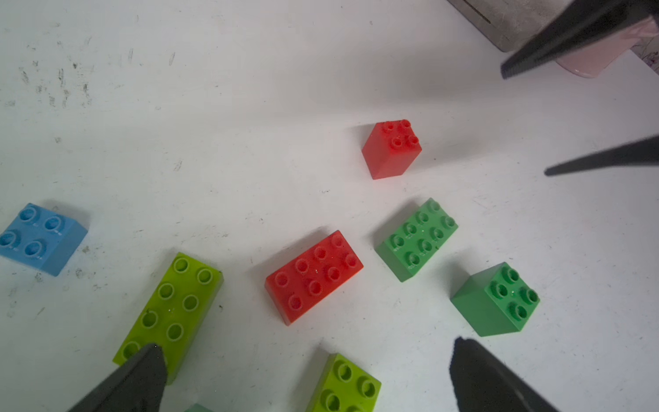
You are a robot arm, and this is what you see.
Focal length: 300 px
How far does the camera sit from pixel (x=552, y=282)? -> 277 mm
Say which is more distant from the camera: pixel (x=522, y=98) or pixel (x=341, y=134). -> pixel (x=522, y=98)
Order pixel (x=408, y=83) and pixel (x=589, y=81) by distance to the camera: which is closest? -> pixel (x=408, y=83)
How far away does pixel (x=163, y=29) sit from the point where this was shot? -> 288 mm
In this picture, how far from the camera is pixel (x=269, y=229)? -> 230 mm
